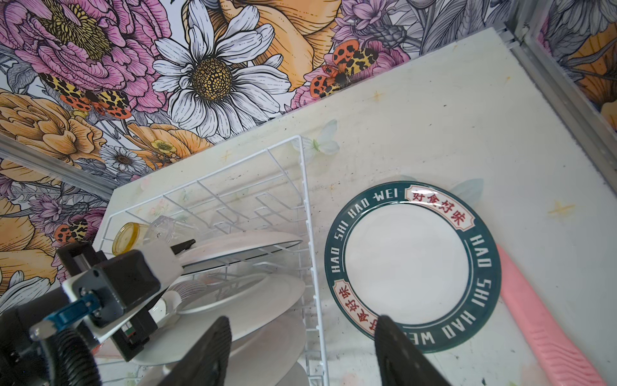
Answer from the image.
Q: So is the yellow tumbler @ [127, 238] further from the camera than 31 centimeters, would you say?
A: Yes.
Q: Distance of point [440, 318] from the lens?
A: 24.1 centimeters.
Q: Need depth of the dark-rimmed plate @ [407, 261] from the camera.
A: 28.1 centimeters.
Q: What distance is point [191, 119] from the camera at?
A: 55.5 centimeters.
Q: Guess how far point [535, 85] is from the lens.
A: 30.6 centimeters.
